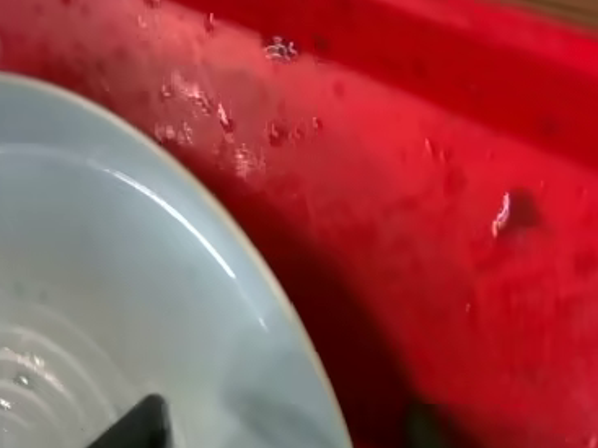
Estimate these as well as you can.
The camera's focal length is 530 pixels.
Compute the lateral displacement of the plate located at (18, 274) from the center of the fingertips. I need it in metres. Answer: Estimate: 0.063 m left.
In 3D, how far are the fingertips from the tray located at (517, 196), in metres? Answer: Looks like 0.058 m.
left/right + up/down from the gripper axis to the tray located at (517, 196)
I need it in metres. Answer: It's 0.041 m right and 0.037 m up in the gripper's frame.
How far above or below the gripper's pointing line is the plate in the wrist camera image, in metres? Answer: Moving 0.010 m up aligns it.
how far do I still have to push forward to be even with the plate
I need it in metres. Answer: About 0.035 m, forward only.
